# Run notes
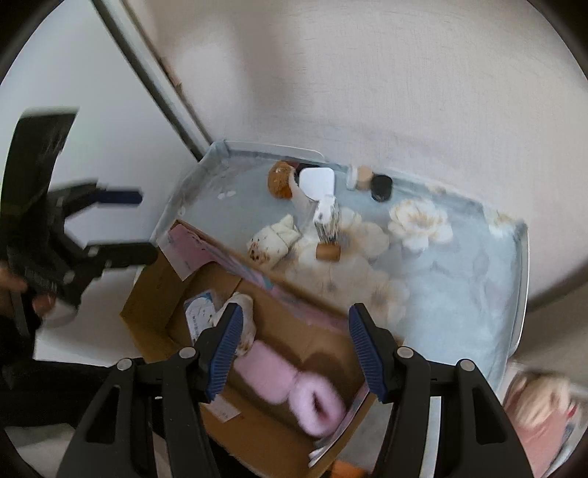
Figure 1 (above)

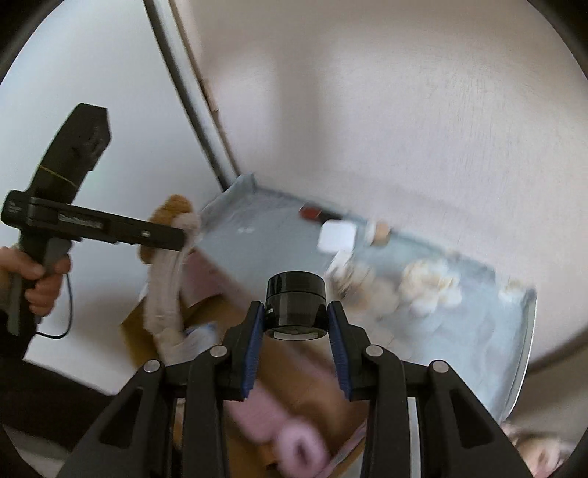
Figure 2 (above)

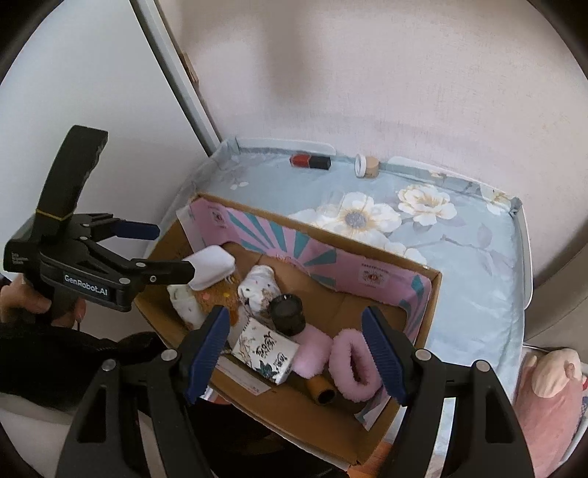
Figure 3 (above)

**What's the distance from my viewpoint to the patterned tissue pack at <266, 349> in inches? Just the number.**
7.8

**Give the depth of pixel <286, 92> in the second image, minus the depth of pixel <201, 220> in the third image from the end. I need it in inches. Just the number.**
-5.4

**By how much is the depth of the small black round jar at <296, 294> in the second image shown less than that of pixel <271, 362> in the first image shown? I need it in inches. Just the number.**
4.8

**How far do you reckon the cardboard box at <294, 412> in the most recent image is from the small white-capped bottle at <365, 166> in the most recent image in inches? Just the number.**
14.6

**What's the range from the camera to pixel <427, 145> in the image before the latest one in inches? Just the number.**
8.4

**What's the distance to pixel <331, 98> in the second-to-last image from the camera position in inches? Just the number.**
9.7

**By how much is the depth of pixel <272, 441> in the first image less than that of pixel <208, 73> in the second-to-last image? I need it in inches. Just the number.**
6.3

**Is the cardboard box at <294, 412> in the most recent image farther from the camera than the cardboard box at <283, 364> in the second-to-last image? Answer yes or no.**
No

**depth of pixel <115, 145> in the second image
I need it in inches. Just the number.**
11.1

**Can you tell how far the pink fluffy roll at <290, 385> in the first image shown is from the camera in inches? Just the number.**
8.5

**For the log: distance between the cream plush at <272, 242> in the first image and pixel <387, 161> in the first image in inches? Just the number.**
8.6

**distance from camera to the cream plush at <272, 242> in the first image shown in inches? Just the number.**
12.9

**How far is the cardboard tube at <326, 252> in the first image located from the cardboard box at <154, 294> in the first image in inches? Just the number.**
10.1

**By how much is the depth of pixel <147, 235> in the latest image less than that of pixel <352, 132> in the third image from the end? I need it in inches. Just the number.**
3.5

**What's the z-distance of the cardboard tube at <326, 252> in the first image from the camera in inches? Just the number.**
11.8

